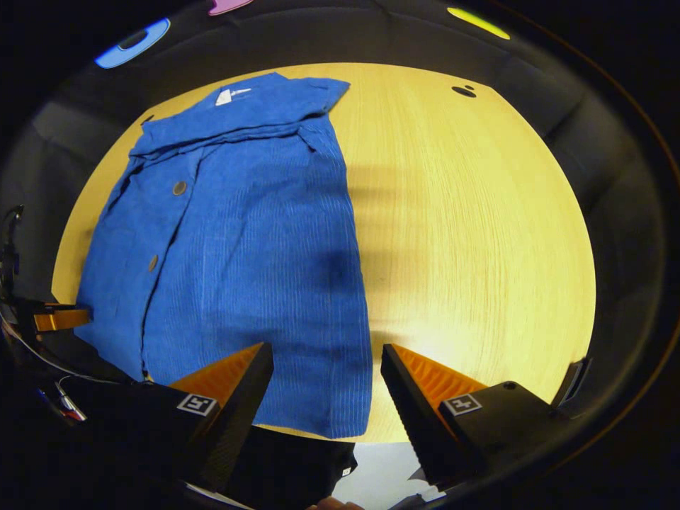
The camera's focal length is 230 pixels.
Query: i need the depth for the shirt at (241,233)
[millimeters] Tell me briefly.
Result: From the lens, the shirt at (241,233) is about 198 mm away.
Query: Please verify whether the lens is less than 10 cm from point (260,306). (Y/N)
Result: N.
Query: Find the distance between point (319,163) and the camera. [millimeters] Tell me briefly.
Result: The camera is separated from point (319,163) by 213 mm.
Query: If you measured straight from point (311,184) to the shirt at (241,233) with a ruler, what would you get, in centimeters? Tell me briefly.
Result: Measured point to point, point (311,184) and the shirt at (241,233) are 8.5 cm apart.
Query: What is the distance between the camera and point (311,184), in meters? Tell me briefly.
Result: Point (311,184) appears at a camera distance of 0.209 m.
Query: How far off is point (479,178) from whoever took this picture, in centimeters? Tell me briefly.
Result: Point (479,178) sits 22.1 cm from the camera.
